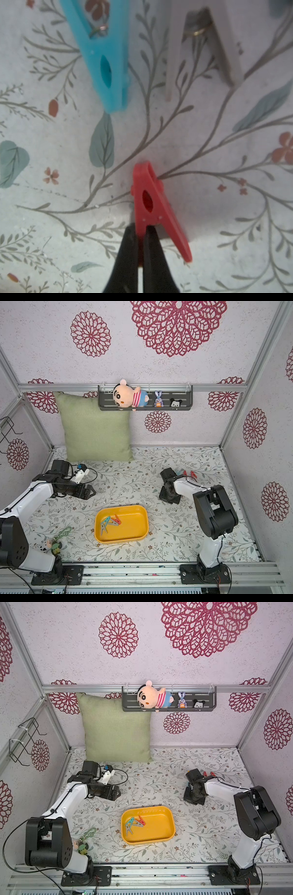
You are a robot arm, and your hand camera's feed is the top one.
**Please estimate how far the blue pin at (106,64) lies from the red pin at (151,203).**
0.063 m

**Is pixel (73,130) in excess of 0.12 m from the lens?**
No

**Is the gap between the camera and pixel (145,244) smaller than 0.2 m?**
Yes

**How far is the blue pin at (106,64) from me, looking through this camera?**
0.067 m

